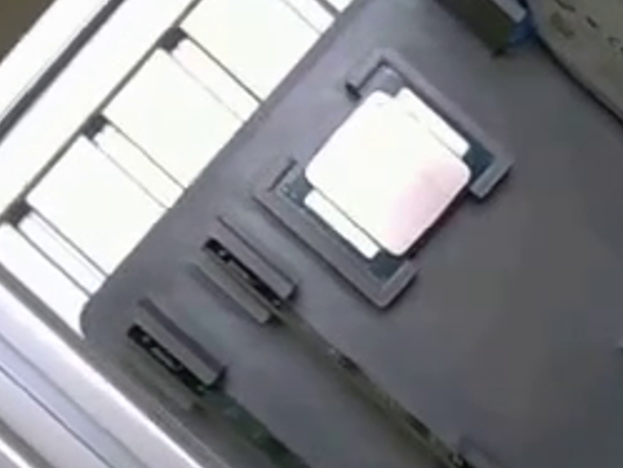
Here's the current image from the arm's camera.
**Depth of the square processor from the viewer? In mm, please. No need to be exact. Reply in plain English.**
In this image, the depth of the square processor is roughly 313mm.

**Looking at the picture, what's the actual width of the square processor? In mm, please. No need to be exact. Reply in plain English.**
The square processor is approximately 41mm in width.

